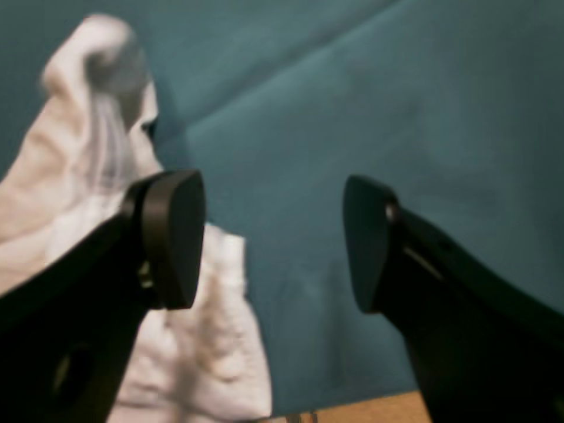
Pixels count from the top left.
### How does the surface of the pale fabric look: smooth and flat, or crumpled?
Crumpled

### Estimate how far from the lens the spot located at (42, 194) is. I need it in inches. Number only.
7.0

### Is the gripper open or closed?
Open

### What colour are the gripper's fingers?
Black

